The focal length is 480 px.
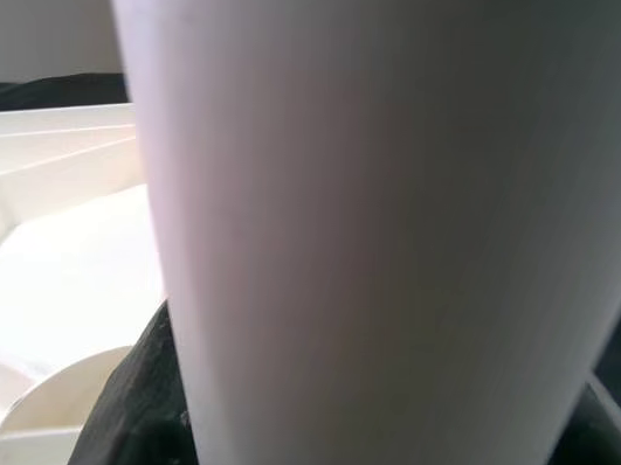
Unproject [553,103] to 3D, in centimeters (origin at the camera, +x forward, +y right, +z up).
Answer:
(4.1, 2.1, 1.1)

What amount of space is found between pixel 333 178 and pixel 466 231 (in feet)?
0.04

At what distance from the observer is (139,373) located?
2.46 inches

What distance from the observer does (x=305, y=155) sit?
0.141 feet

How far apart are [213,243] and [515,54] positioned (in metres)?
0.03

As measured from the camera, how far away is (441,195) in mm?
43

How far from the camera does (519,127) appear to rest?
41 millimetres

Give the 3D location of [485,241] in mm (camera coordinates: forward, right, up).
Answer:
(46, 17, -1)

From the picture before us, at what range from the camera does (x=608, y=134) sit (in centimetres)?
4.3

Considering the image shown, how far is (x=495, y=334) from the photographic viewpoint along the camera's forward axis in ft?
0.17

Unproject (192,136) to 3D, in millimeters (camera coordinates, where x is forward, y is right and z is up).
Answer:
(48, -12, 10)

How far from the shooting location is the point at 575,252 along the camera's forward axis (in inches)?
1.93

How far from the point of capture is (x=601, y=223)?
48 mm

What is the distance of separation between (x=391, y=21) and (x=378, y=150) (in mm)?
10

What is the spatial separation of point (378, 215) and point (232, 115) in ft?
0.06

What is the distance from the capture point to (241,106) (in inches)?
1.71

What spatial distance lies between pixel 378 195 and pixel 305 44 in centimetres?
1.5
